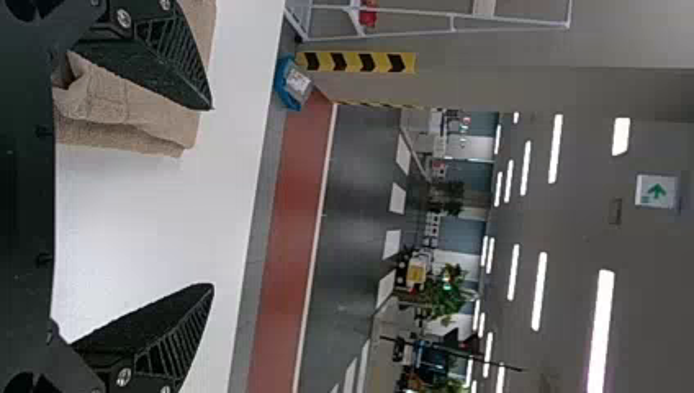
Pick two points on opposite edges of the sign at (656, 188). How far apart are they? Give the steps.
Physical size ≈ 22.9 cm
Endpoints: (655, 206), (657, 175)
Apparent size = sqrt((657 - 655)^2 + (206 - 175)^2) = 31 px
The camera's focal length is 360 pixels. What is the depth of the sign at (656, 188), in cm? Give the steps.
Distance = focal length * physical size / apparent size = 360 * 22.9 / 31 = 265.9 cm
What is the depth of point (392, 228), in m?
7.47
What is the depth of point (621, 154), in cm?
367.6
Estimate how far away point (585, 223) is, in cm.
443.9
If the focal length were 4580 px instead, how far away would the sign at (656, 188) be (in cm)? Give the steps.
Distance = focal length * physical size / apparent size = 4580 * 22.9 / 31 = 3383.3 cm
